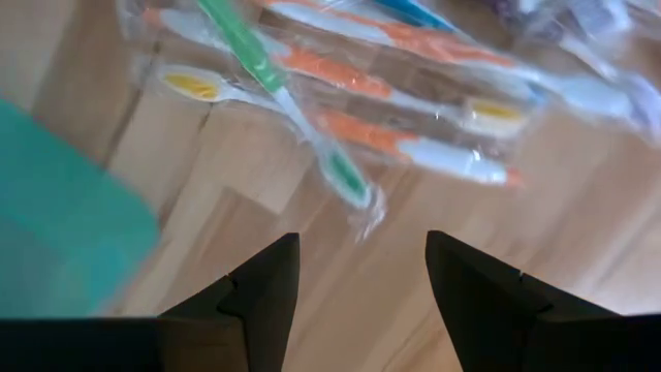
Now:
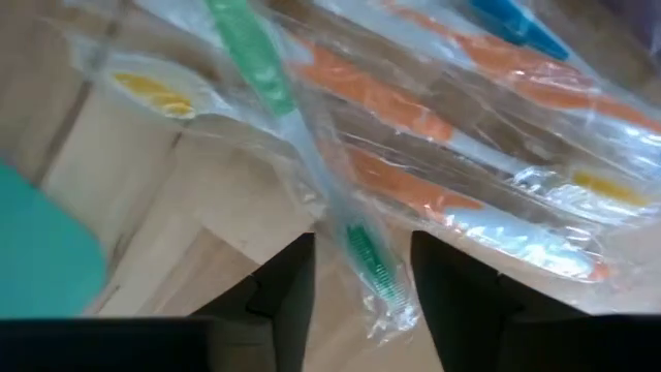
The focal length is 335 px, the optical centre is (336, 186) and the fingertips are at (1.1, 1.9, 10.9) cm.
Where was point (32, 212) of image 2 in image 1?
[102, 188]
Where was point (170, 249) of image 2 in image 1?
[203, 207]
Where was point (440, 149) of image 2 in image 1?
[385, 103]
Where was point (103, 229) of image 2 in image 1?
[154, 196]
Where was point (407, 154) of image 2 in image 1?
[364, 110]
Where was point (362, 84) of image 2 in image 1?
[324, 64]
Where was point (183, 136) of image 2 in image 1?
[209, 118]
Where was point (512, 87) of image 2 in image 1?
[420, 52]
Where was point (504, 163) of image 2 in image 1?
[429, 108]
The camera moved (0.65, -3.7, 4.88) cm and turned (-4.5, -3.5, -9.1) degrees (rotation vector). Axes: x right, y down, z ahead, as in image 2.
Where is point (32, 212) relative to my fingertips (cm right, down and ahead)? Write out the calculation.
Match in image 1: (102, 188)
Lens distortion: small
Without the rotation = (102, 188) rotated by (4.5, 3.5, 9.1) degrees = (134, 128)
Shift in x = 134 - 32 = 102 px
Pixels from centre = 134 - 336 = -202 px
Depth = (focal length * move right - pixels from centre * move ahead) / shift = (335 * 0.65 - (-202) * 4.88) / 102 = (217.75 - (-985.76)) / 102 = 1203.51 / 102 = 11.8 cm
Right of the camera: about -10.9 cm
Down from the camera: about 0.9 cm
From the fingertips = (right, down, depth) - fingertips = (-10.9, 0.9, 11.8) - (1.1, 1.9, 10.9) = (-12.0, -1.0, 0.9) cm
Between the fingers? no
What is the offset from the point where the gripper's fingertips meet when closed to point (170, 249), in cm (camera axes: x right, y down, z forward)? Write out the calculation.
Match in image 1: (203, 207)
Lens distortion: small
Without the rotation = (203, 207) rotated by (4.5, 3.5, 9.1) degrees = (226, 161)
Shift in y = 161 - 249 = -88 px
Pixels from centre = 161 - 186 = -25 px
Depth = (focal length * move down - pixels from centre * move ahead) / shift = (335 * (-3.7) - (-25) * 4.88) / (-88) = (-1239.5 - (-122)) / (-88) = -1117.5 / (-88) = 12.7 cm
Right of the camera = (x - centre x) * depth / focal length = (170 - 336) * 12.7 / 335 = -6.3 cm
Down from the camera = (y - centre y) * depth / focal length = (249 - 186) * 12.7 / 335 = 2.4 cm
From the fingertips = (right, down, depth) - fingertips = (-6.3, 2.4, 12.7) - (1.1, 1.9, 10.9) = (-7.4, 0.5, 1.8) cm
Between the fingers? no
